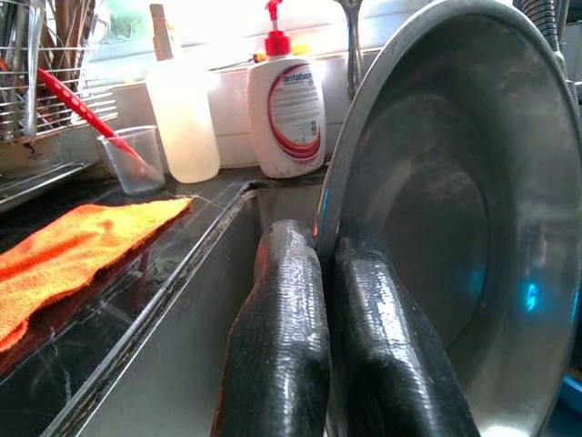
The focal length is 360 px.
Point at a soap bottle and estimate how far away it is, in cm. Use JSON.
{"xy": [285, 95], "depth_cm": 39.9}
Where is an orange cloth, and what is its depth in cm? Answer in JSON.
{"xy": [57, 261], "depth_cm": 28.8}
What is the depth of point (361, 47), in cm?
46.5
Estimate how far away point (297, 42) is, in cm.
48.6
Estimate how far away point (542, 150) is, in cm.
17.5
